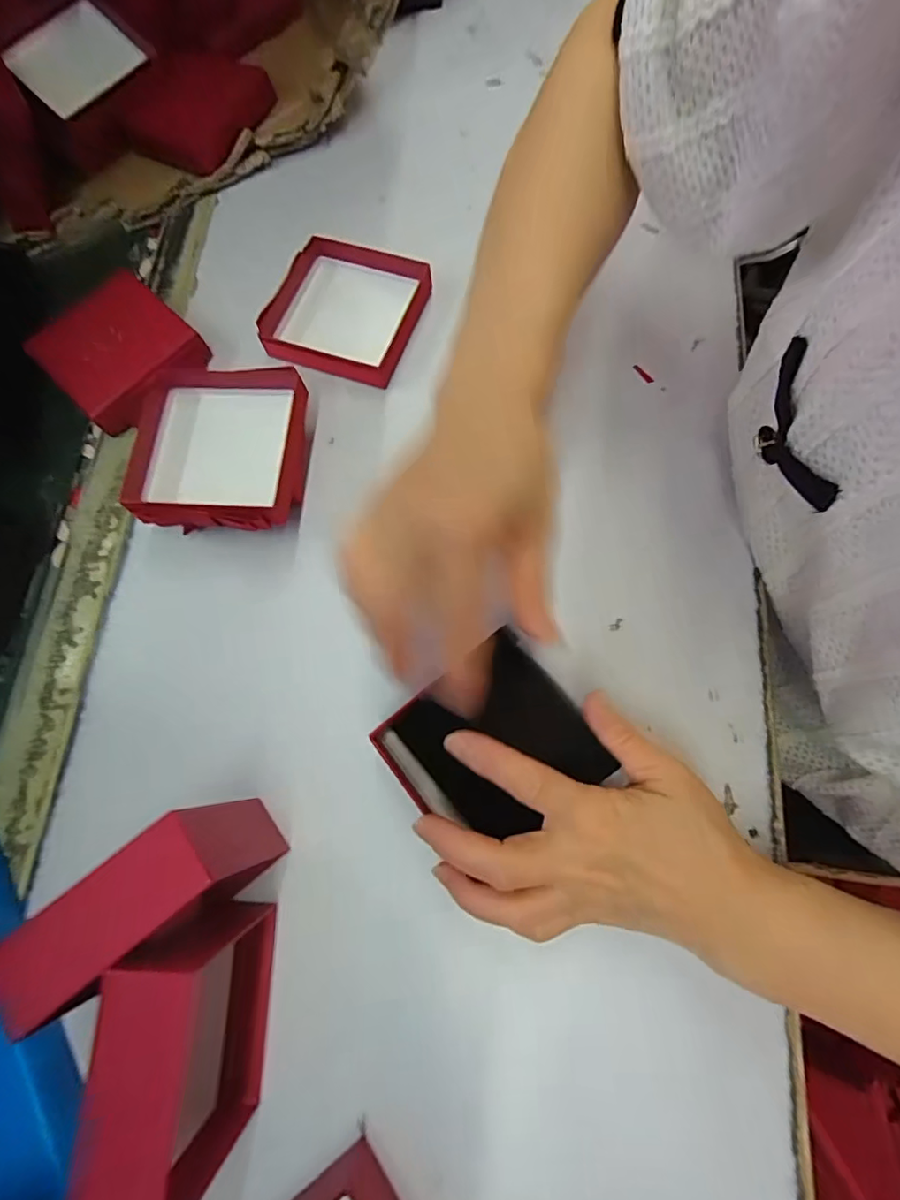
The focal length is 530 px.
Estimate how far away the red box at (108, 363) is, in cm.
37.0
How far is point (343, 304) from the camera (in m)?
0.357
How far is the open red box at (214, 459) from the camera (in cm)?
33.1
